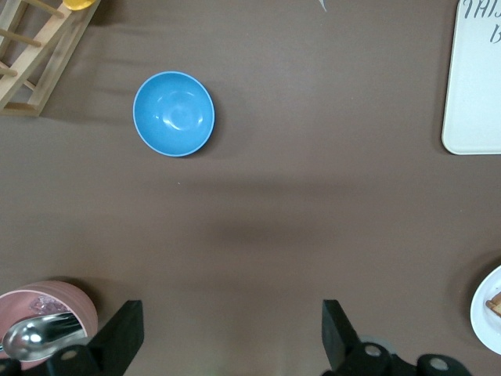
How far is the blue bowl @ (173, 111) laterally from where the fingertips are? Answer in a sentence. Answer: Measured left/right from the fingertips, the blue bowl @ (173, 111) sits 5.2 inches to the left.
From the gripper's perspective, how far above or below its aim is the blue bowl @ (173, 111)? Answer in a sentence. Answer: Aligning the fingers with the blue bowl @ (173, 111), as seen in the wrist camera, takes a vertical move of 6.7 inches up.
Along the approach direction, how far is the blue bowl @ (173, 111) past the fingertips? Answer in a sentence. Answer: Depth-wise, along the approach, the blue bowl @ (173, 111) lies in front of the fingers by 15.2 inches.
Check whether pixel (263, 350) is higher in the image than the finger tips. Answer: No.
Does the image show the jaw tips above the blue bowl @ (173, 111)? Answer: No.
